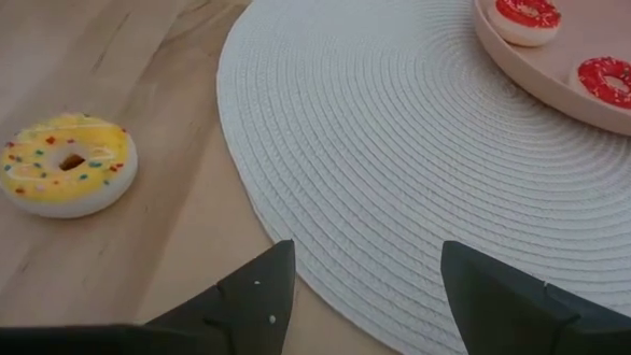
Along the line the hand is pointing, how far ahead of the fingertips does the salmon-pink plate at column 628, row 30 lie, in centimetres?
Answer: 21.1 centimetres
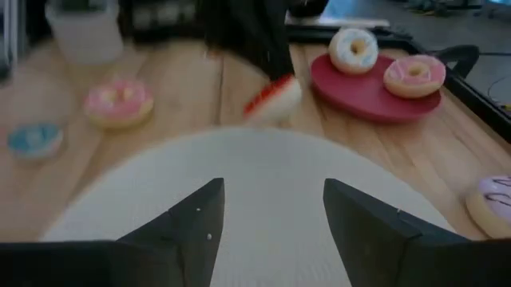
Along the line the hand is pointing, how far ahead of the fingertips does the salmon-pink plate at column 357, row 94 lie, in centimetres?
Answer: 31.0 centimetres
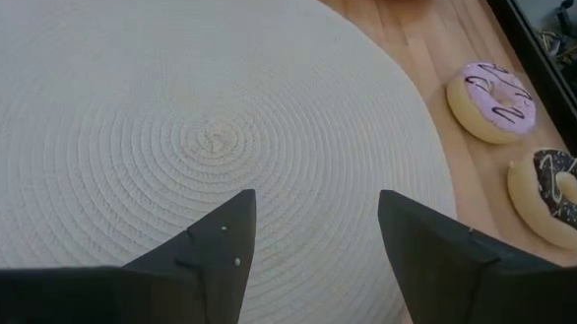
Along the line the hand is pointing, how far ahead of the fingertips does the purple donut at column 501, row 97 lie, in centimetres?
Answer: 19.1 centimetres
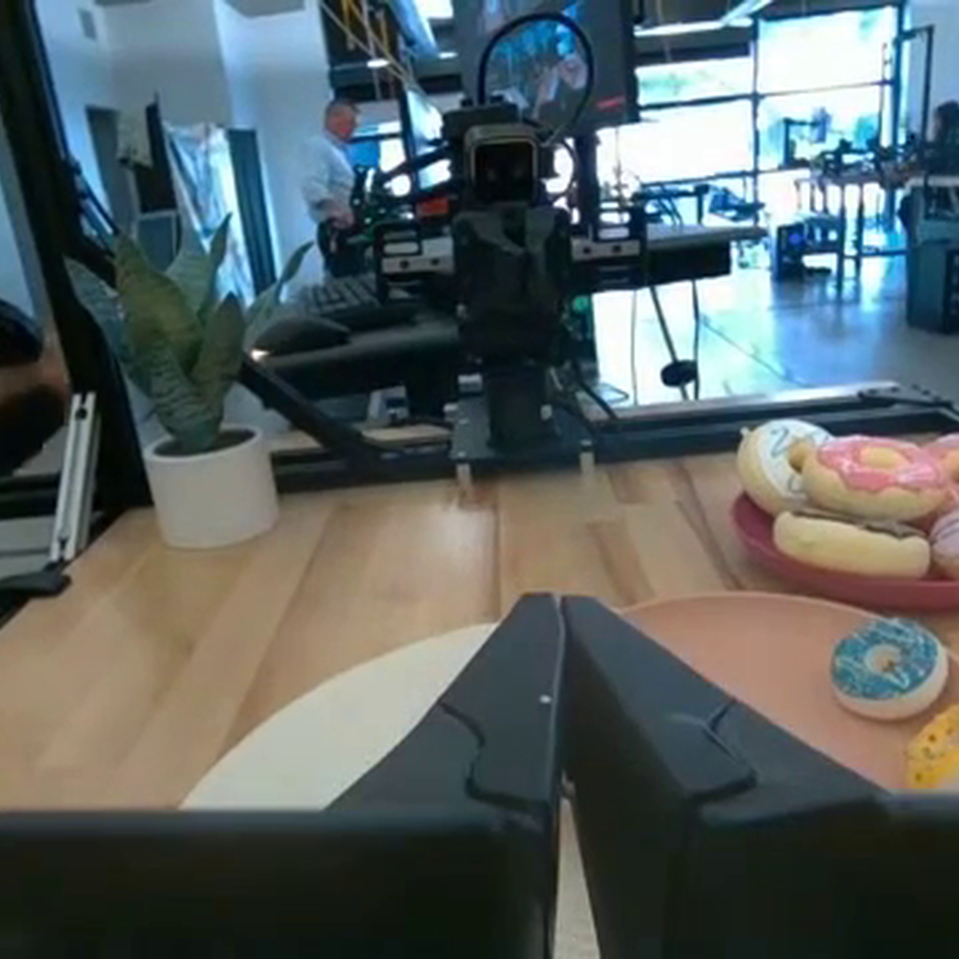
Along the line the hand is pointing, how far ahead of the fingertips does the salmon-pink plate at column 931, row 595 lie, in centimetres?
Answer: 30.9 centimetres
